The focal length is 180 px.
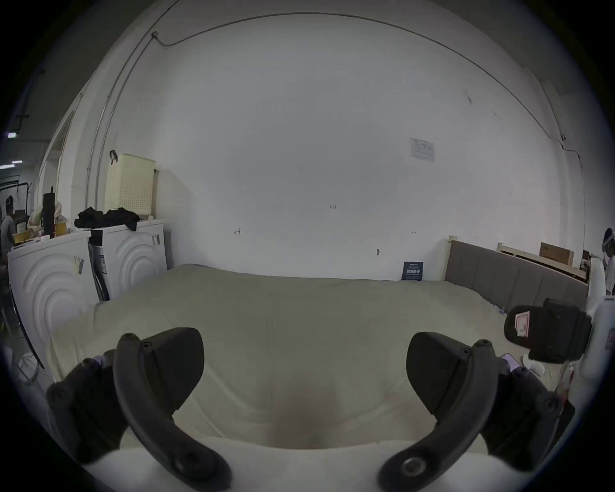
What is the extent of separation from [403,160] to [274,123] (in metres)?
0.93

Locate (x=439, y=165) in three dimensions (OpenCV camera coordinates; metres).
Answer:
(1.004, -0.623, 1.062)

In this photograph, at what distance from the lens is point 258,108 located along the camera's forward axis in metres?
1.03

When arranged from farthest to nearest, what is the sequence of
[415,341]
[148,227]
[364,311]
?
1. [148,227]
2. [364,311]
3. [415,341]

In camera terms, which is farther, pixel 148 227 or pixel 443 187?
pixel 443 187

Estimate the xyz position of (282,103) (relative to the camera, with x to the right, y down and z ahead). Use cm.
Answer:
(-18.4, -102.2, 102.3)

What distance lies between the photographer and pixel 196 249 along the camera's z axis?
1218 millimetres

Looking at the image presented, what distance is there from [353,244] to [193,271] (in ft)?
3.54

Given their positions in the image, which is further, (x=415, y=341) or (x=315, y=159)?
(x=315, y=159)

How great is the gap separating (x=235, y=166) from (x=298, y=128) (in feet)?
1.65

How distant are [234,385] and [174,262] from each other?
1.32 meters

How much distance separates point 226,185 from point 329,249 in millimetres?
838

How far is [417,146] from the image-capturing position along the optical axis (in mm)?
1049

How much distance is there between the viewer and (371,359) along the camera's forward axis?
450 mm

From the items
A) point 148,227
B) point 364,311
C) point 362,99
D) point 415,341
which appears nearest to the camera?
point 415,341

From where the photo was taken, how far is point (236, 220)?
117.6 cm

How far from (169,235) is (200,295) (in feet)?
2.75

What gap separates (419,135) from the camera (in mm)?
1030

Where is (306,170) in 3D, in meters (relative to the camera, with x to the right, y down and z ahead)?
(-0.008, -0.492, 1.112)

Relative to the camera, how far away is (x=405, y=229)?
1.16m

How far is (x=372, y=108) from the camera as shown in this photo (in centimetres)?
101.2

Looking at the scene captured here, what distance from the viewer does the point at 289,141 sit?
1079 mm

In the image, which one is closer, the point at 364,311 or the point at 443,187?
the point at 364,311
